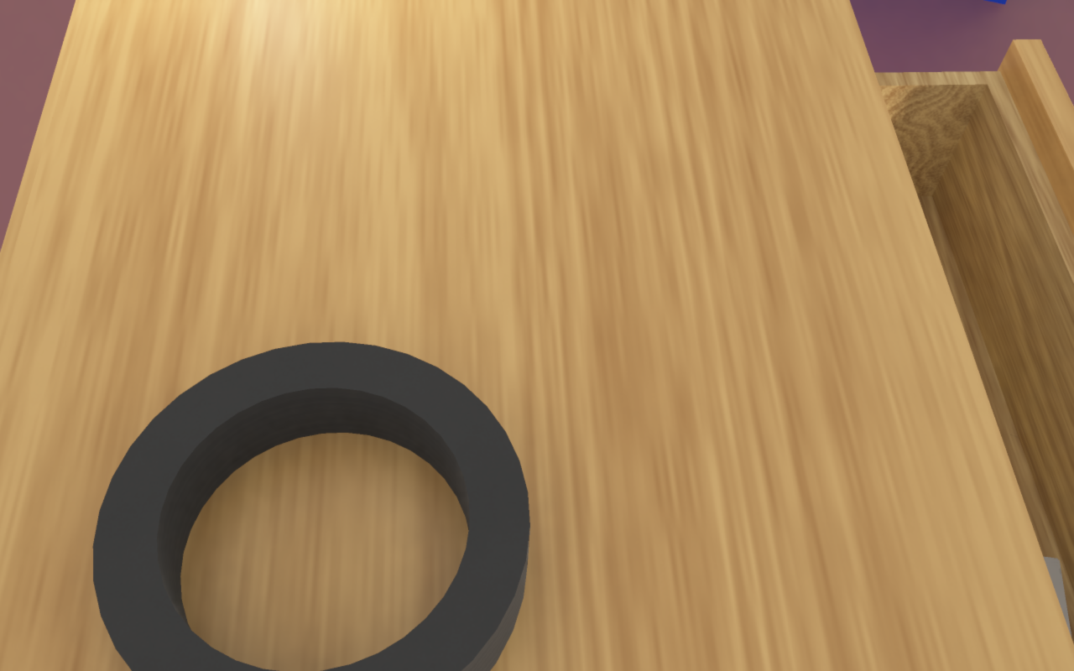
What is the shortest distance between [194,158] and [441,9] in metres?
0.115

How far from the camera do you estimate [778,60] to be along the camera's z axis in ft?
1.322

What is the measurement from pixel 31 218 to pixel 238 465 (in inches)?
4.75

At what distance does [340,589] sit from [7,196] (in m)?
1.733

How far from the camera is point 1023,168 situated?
1.385ft

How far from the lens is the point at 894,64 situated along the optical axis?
2040 mm

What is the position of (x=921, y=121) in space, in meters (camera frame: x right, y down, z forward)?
(0.168, -0.093, 0.465)

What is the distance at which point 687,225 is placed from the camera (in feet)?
1.162

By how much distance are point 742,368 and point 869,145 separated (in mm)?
111

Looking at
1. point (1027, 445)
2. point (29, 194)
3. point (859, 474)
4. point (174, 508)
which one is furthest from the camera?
point (1027, 445)

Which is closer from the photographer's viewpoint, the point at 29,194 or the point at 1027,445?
the point at 29,194

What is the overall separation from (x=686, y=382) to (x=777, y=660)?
3.34 inches

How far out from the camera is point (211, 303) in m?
0.329

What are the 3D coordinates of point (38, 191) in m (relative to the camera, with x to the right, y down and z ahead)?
(-0.165, -0.048, 0.353)

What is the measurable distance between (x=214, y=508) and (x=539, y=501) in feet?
0.290

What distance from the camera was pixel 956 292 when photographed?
473 mm

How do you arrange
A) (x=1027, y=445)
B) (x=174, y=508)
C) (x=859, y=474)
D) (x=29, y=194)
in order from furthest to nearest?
(x=1027, y=445) > (x=29, y=194) > (x=859, y=474) > (x=174, y=508)

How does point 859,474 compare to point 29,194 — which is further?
point 29,194

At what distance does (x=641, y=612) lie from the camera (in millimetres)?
277

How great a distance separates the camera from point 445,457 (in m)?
0.285

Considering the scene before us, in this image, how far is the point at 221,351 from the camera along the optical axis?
1.047ft

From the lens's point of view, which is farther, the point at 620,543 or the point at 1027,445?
the point at 1027,445

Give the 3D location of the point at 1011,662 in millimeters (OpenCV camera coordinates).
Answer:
(121, 84, 273)
